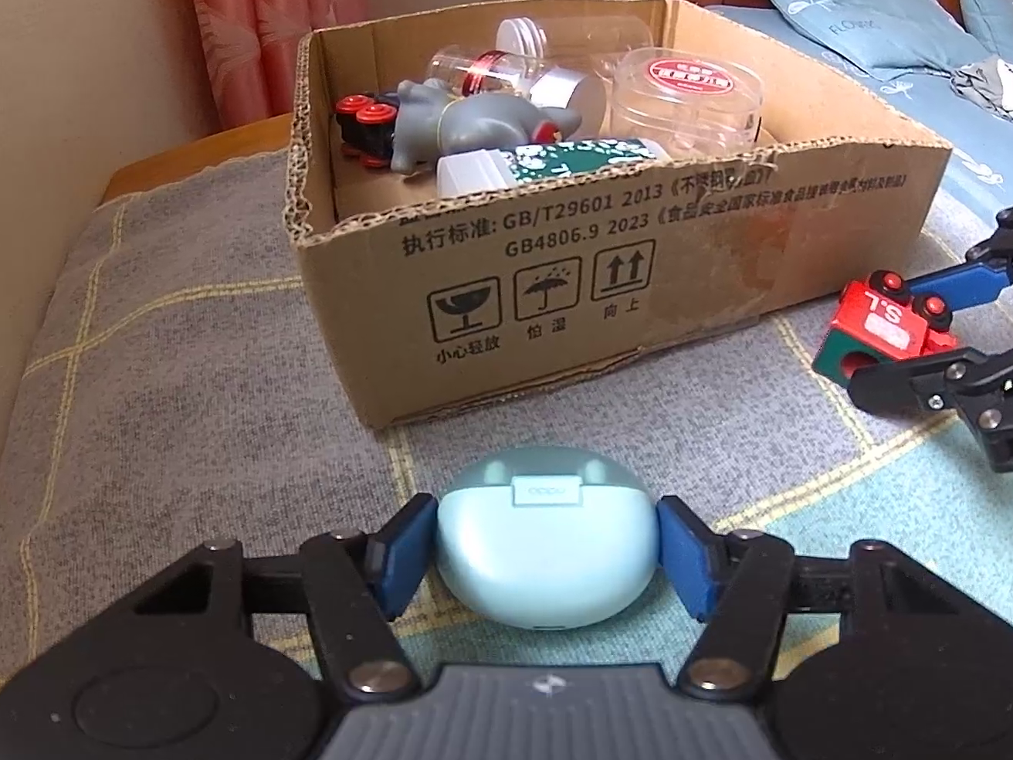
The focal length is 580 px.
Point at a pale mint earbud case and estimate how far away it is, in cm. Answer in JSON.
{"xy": [544, 534], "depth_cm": 13.2}
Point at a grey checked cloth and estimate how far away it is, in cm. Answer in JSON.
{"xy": [168, 408], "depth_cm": 18.1}
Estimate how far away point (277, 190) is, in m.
0.28
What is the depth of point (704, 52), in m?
0.33
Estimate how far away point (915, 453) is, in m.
0.18
